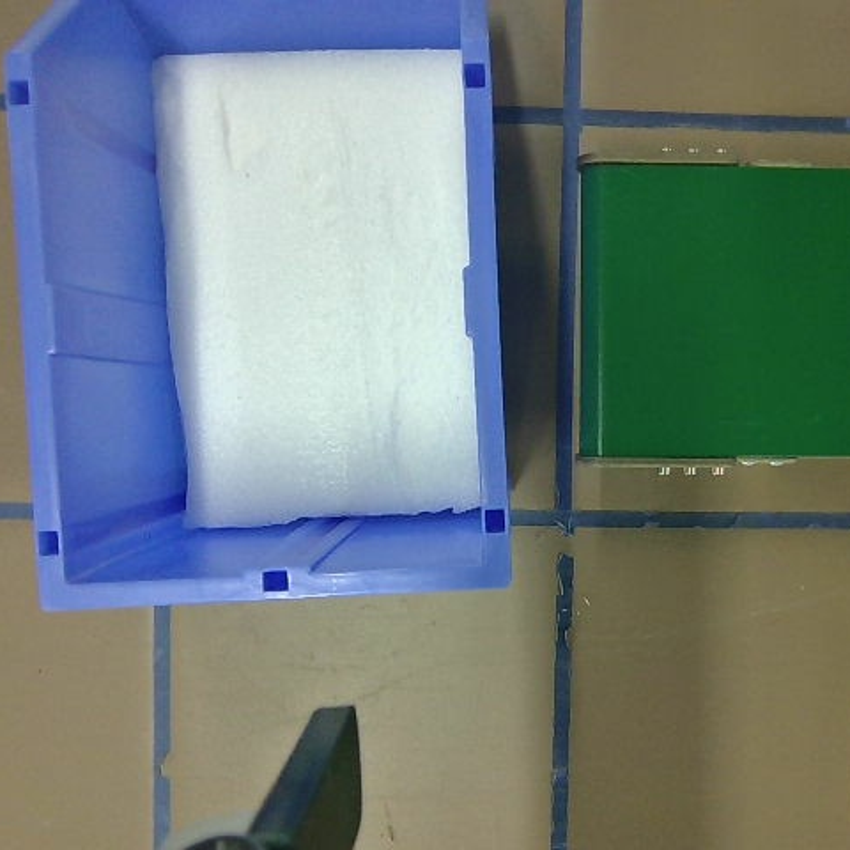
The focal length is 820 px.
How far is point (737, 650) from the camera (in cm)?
50.2
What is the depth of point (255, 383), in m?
0.453
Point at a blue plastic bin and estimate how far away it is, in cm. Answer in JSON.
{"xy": [115, 544], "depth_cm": 39.2}
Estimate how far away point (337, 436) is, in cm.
45.6
